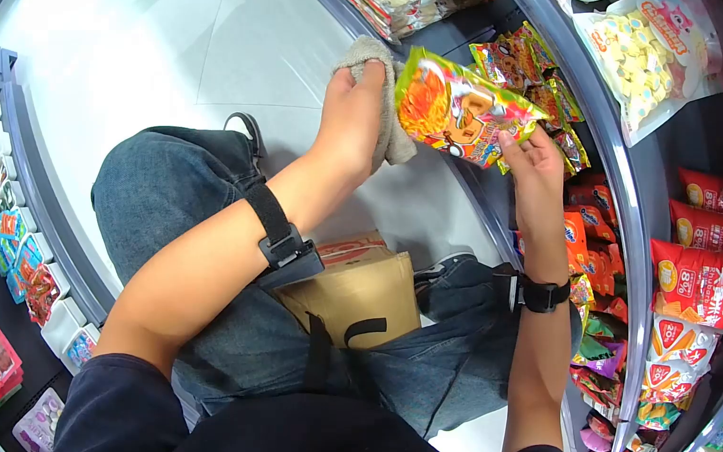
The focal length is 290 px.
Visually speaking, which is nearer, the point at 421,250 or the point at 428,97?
the point at 428,97

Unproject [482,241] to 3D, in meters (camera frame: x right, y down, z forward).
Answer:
(0.389, 0.050, 0.879)

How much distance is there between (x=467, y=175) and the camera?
0.671 m

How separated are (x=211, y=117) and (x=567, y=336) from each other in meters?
0.891

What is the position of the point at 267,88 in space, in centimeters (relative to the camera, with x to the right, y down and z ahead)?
(-24.5, -36.6, 68.4)

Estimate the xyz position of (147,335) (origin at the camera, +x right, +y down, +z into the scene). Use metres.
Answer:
(-0.183, 0.096, 0.187)

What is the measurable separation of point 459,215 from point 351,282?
1.641 ft

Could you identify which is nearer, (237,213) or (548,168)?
(237,213)

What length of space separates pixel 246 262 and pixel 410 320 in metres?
0.393

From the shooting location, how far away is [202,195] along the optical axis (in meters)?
0.269

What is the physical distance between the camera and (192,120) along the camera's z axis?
2.219ft

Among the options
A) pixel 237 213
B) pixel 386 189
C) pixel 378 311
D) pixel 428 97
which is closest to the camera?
pixel 237 213

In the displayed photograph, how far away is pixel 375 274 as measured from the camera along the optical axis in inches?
20.06

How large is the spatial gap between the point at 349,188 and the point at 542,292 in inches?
9.79

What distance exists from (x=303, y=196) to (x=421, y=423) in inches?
15.79

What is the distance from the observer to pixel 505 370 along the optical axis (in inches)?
14.17

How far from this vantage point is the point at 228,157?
450 mm

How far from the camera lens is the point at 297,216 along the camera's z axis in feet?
0.784

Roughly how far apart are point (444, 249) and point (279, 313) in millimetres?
612

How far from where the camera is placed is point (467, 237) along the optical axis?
882 mm

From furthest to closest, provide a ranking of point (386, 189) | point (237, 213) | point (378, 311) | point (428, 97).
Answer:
point (386, 189), point (378, 311), point (428, 97), point (237, 213)

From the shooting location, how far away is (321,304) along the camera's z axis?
0.510 m
